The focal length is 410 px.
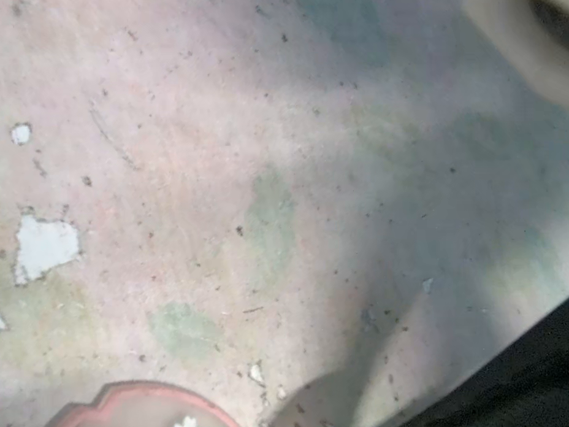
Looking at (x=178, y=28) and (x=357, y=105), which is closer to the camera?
(x=178, y=28)

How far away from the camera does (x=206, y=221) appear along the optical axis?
0.371 ft

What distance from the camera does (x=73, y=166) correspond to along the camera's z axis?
9.5 cm

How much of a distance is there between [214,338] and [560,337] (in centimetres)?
8.0

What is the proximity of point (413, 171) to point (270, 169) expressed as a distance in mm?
63

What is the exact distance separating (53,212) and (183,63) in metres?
0.055

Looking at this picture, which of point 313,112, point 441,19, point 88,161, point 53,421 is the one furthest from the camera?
point 441,19

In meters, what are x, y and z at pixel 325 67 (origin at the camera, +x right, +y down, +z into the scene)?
(0.011, -0.043, 0.155)

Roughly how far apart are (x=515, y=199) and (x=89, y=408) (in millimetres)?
188

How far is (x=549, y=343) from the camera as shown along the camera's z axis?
10.9 cm

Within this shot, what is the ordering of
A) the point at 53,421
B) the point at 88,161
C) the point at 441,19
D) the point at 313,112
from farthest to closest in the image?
the point at 441,19, the point at 313,112, the point at 88,161, the point at 53,421

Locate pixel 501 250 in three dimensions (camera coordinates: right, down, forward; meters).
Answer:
(0.083, 0.017, 0.192)

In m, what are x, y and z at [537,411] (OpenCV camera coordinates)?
(0.050, 0.039, 0.092)

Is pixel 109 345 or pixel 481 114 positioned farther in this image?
pixel 481 114

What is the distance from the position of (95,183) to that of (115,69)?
2.9cm

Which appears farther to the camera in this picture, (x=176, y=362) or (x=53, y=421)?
(x=176, y=362)

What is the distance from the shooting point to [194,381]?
99mm

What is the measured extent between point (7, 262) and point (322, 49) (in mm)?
118

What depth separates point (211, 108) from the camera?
12.3 centimetres

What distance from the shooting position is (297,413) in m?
0.115

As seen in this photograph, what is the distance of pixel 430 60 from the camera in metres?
0.189

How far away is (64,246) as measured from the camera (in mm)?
88

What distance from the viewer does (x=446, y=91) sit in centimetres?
19.2
